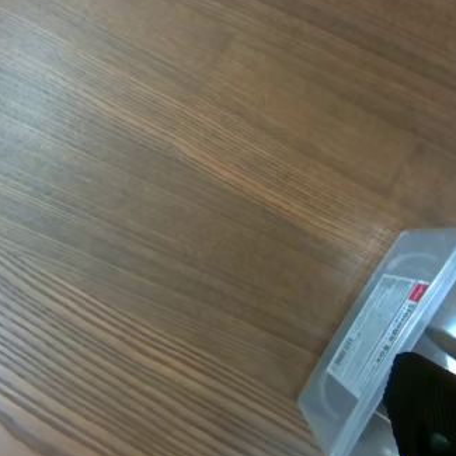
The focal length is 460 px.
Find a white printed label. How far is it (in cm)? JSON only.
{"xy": [389, 309], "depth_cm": 28.5}
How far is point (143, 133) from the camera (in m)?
0.341
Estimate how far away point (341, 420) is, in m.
0.254
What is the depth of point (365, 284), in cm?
34.9
